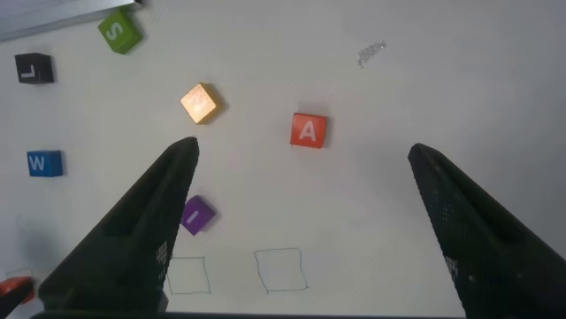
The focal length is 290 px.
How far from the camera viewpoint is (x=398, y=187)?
275 mm

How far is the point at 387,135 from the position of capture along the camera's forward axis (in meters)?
0.270

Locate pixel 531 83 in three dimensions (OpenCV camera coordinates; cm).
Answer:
(21.7, -6.8, 24.5)

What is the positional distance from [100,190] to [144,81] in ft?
0.451

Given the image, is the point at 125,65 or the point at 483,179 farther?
the point at 125,65

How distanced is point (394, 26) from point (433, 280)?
0.245 meters

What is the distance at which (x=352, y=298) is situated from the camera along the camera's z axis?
297 millimetres

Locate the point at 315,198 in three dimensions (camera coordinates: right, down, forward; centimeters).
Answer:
(3.5, 3.5, 29.0)

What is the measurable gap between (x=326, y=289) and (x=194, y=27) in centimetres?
30.0

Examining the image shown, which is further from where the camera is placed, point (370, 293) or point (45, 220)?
point (45, 220)

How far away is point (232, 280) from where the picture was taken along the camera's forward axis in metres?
0.318

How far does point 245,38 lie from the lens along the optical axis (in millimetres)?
280

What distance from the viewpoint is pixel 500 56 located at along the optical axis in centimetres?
24.6

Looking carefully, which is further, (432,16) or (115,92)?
(115,92)

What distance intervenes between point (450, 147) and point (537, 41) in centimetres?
11.0

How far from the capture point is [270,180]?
0.968ft

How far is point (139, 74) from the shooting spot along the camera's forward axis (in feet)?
0.995

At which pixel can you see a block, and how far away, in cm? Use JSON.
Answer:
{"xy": [309, 130], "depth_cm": 26.6}
